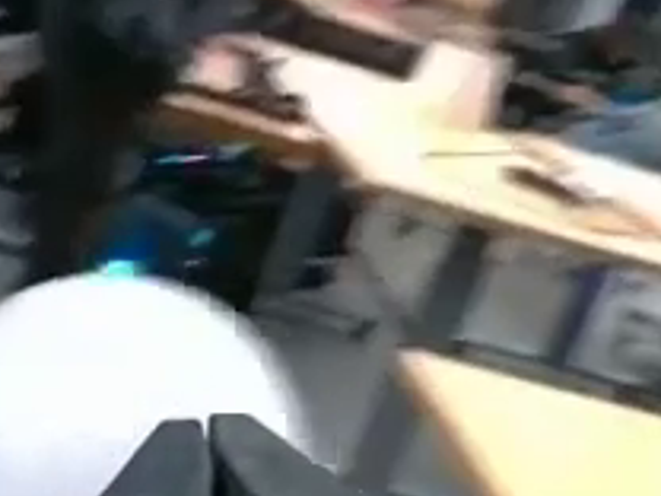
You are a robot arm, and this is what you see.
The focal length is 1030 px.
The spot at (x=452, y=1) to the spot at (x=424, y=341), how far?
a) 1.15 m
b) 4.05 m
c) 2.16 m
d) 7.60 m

c

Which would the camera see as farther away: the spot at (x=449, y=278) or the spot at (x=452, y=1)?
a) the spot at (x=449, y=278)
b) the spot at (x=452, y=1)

b

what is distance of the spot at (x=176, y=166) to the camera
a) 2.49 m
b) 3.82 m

a

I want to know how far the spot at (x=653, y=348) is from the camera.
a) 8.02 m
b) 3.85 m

b

